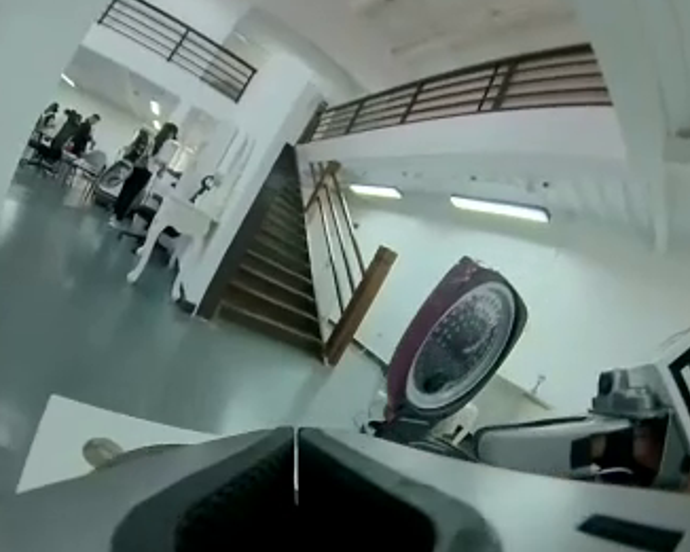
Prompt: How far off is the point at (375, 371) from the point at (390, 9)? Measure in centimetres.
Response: 601.6 cm

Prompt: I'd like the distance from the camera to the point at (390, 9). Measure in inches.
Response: 189.7 in

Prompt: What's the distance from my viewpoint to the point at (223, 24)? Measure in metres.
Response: 4.555 m

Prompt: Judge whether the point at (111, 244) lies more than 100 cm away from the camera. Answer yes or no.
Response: yes

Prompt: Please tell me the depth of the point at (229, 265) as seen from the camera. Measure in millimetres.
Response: 2340 mm

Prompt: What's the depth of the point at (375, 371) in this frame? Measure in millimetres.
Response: 3764 mm

